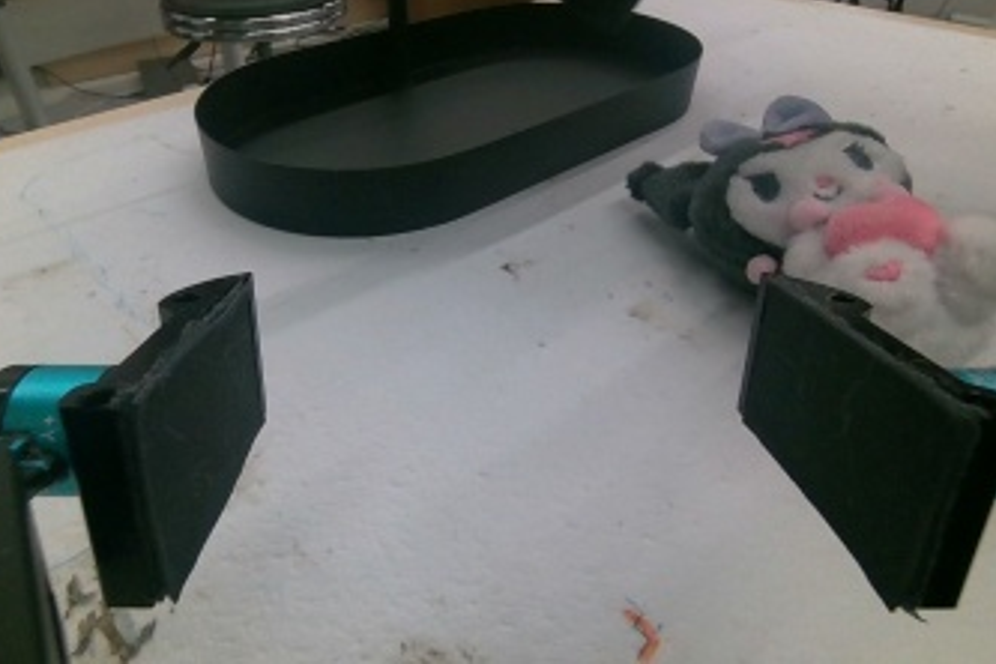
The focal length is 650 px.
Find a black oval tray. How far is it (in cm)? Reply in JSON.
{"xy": [387, 130], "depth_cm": 34.7}
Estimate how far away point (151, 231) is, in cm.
27.0
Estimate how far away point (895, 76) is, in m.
0.423
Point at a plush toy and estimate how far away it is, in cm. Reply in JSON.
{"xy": [800, 204], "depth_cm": 19.8}
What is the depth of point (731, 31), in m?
0.508
